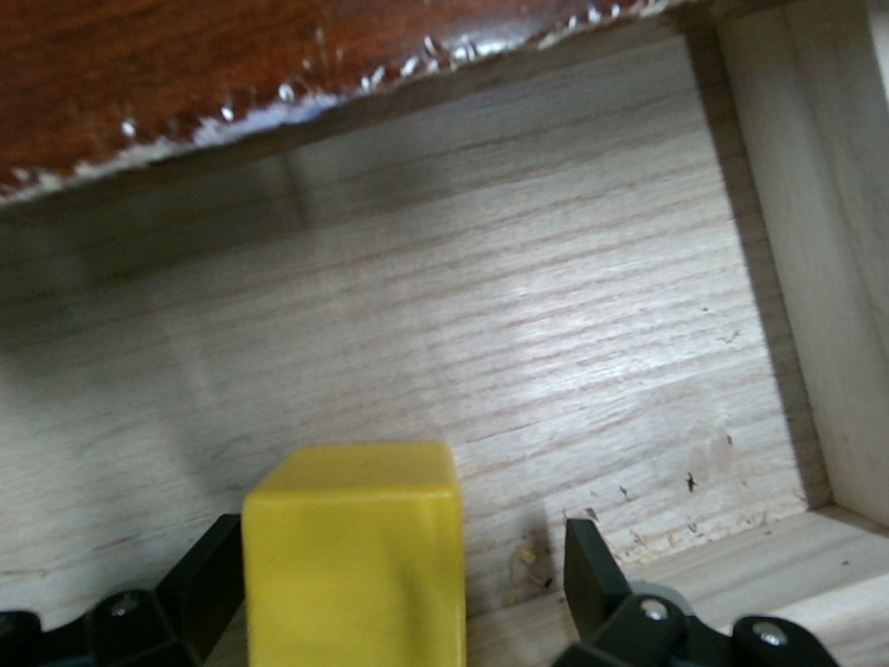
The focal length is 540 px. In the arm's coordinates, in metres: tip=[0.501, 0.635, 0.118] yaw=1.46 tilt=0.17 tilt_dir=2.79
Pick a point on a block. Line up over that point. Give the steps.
Block: pixel (354, 549)
Going straight down, the gripper lands at: (412, 531)
Error right in the picture ≈ -0.012 m
Error up in the picture ≈ 0.011 m, ignoring height (the point only appears below the landing spot because of the viewpoint)
Picture right, in the arm's axes = (cos(yaw), sin(yaw)) = (cos(1.46), sin(1.46)) = (0.111, 0.994)
Picture up, in the arm's axes = (-sin(yaw), cos(yaw)) = (-0.994, 0.111)
Move = error right × picture right + error up × picture up = -0.012 × (0.111, 0.994) + 0.011 × (-0.994, 0.111) = (-0.012, -0.011) m
Goal = tip + move = (0.501, 0.635) + (-0.012, -0.011) = (0.489, 0.624) m
Distance to move = √((-0.012)² + (-0.011)²) = 0.016 m
Lined up already (within 0.02 m)? 0.016 < 0.02, so yes
